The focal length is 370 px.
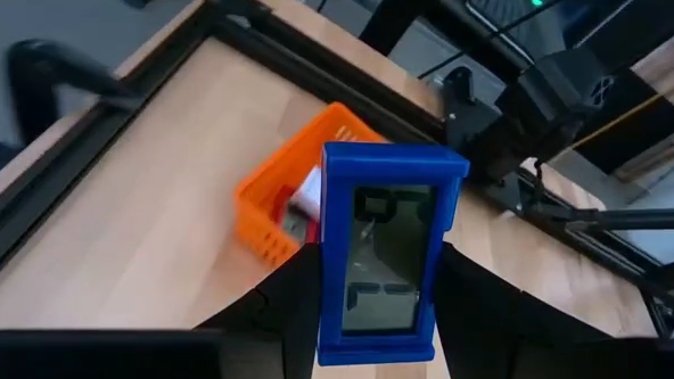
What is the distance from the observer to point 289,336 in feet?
0.21

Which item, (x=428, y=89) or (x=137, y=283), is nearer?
(x=137, y=283)

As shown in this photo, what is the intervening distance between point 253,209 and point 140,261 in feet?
0.26

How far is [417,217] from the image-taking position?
94 millimetres

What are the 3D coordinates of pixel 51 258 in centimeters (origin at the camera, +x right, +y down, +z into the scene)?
(-16.3, 4.0, 20.9)

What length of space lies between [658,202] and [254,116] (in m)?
3.77

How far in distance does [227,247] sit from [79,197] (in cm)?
9.9

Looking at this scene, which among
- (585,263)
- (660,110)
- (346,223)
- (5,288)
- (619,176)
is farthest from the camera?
(619,176)

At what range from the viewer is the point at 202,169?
29.2 cm

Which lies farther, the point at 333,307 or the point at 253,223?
the point at 253,223

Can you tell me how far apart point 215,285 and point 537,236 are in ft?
1.44

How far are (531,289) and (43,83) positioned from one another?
1.638ft

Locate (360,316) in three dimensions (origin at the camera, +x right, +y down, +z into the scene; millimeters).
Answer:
(7, 36, 103)

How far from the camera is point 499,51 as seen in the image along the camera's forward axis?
2.260ft

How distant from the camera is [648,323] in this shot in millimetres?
527

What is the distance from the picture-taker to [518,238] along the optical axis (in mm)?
474

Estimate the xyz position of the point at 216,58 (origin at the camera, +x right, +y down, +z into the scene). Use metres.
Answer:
(-0.120, -0.131, 0.371)

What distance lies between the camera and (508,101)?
0.41 m

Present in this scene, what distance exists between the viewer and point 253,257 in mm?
273

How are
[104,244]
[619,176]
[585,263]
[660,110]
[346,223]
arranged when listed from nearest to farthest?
[346,223] → [104,244] → [585,263] → [660,110] → [619,176]

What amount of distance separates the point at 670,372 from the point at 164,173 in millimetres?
289

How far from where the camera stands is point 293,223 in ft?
0.95

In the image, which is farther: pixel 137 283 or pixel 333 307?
pixel 137 283
